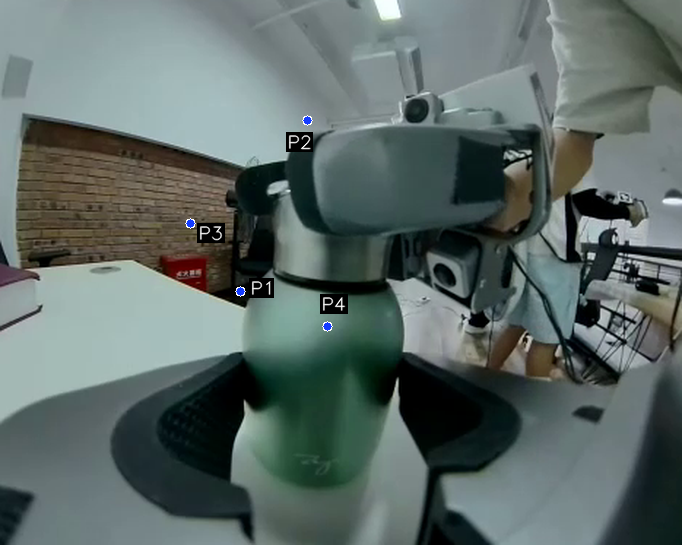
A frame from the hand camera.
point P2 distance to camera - 2.9 metres
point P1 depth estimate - 2.3 metres
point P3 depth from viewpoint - 1.8 metres
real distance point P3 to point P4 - 2.2 metres
